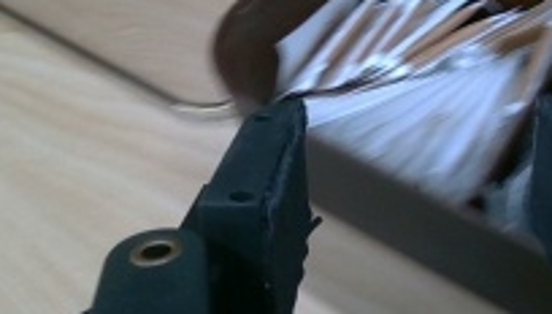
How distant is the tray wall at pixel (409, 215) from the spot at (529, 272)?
Estimated: 4.3cm.
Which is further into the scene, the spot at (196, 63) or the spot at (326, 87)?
The spot at (196, 63) is further.
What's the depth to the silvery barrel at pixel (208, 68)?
No silvery barrel in view, so I can't say.
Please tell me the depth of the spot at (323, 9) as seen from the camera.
Estimated at 26.0cm.
